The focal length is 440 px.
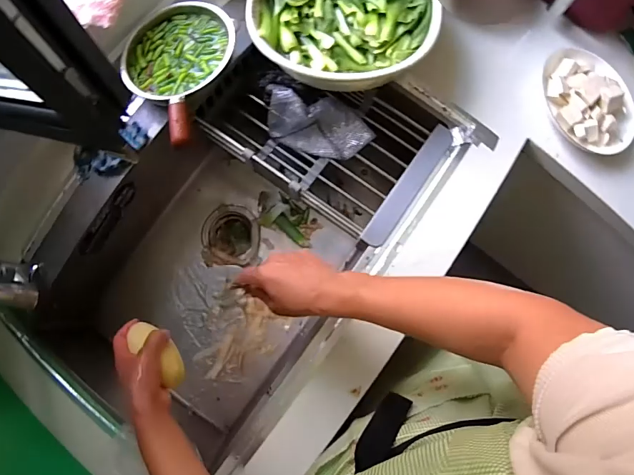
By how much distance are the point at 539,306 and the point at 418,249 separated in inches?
11.12

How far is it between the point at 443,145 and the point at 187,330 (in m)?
0.522

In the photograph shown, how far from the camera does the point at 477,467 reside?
0.203 m

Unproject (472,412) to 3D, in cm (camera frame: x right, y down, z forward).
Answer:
(15.7, 18.2, 40.7)

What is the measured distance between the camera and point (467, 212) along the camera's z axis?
1.929ft

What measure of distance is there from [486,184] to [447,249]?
11.5 centimetres

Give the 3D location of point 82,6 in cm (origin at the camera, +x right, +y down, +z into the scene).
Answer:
(-32.2, -30.6, 46.7)

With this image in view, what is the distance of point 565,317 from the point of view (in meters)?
0.286

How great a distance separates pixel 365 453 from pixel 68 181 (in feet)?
1.766

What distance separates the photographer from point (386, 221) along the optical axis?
585 mm

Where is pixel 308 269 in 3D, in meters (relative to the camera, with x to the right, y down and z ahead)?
(-0.009, 0.033, 0.456)

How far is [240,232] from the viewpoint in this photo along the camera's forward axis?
0.796m

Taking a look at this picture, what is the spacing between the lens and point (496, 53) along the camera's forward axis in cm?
61.6

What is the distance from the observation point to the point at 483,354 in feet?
1.094

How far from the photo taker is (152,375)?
45.3cm

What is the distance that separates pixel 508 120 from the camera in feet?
1.971
